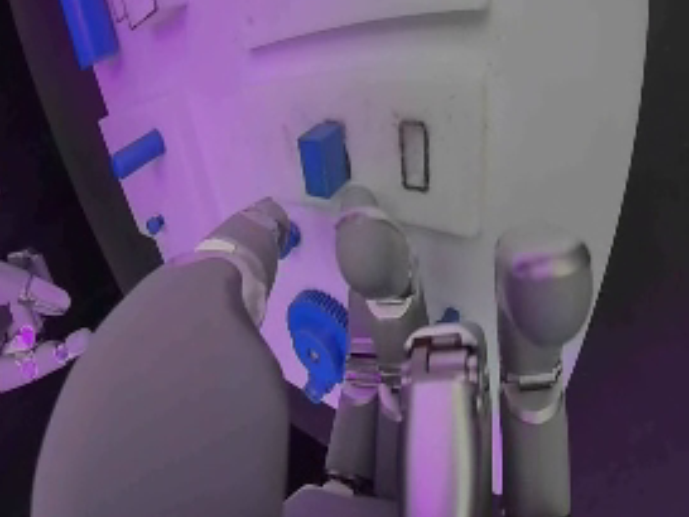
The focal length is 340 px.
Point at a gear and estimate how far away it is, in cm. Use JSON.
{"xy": [309, 334], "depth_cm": 21.0}
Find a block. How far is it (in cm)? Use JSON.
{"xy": [319, 152], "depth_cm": 12.6}
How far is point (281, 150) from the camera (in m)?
0.159
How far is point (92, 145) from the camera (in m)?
0.357
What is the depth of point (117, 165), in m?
0.192
